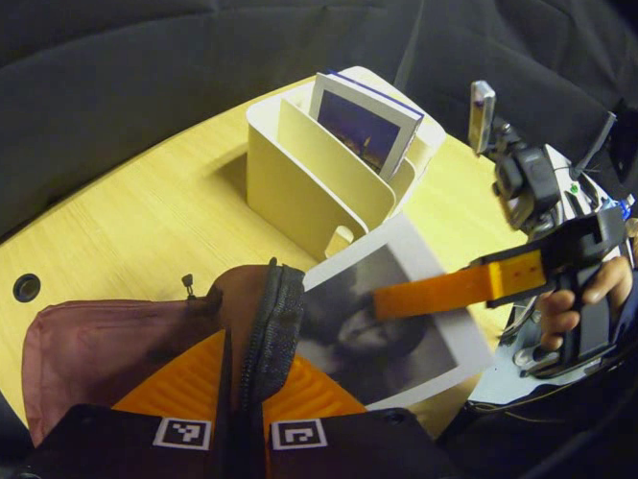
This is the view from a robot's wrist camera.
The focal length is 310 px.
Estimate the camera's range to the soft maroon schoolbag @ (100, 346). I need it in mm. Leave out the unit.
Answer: 250
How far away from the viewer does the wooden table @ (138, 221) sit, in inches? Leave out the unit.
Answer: 16.9
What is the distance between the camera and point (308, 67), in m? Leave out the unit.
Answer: 0.669
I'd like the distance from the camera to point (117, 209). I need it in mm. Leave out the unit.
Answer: 426
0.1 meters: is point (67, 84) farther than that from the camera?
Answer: yes
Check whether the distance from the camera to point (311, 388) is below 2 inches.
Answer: no
